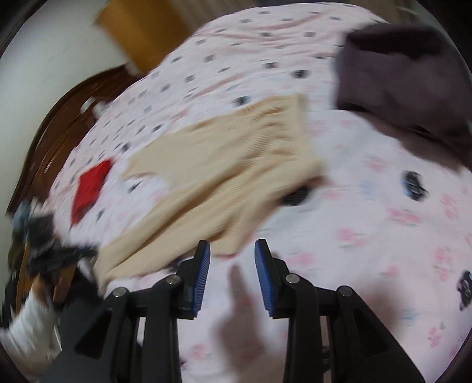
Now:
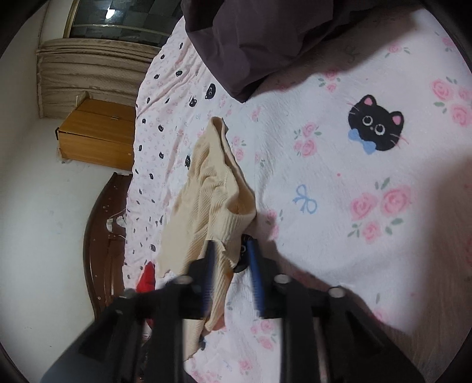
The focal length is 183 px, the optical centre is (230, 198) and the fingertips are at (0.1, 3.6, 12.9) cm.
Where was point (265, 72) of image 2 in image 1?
[374, 111]
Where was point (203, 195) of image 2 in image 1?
[262, 136]
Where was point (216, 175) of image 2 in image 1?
[289, 131]
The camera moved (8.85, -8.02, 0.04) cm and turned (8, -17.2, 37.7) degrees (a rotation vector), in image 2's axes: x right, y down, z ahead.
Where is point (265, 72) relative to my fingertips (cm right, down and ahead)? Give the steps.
Same point in image 1: (374, 111)
Lens distortion: too large to triangulate
Estimated depth ≈ 11.1 cm
Right of the camera ≈ 2.6 cm
Down from the camera ≈ -9.5 cm
Offset = (right, down, depth) - fingertips = (2.6, -9.5, 11.1) - (0.1, 3.6, 12.9) = (2.5, -13.1, -1.8) cm
If I closed now, would that point be between the fingertips? no
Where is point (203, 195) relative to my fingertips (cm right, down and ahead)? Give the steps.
Same point in image 1: (262, 136)
Lens distortion: small
Without the rotation = (262, 136) rotated by (-8, 17.2, -37.7) degrees = (277, 134)
Parallax in x = 277 - 203 = 74 px
Pixels from centre = 277 - 230 = 47 px
Depth = (focal length × move right - pixels from centre × move ahead) / parallax = (183 × 8.85 - 47 × 0.04) / 74 = (1619.55 - 1.88) / 74 = 1617.67 / 74 = 21.9 cm
Right of the camera = (x - centre x) × depth / focal length = (203 - 230) × 21.9 / 183 = -3.2 cm
Down from the camera = (y - centre y) × depth / focal length = (195 - 198) × 21.9 / 183 = -0.4 cm
Offset = (right, down, depth) - fingertips = (-3.2, -0.4, 21.9) - (0.1, 3.6, 12.9) = (-3.3, -4.0, 9.0) cm
If I closed now, would that point be between the fingertips? no
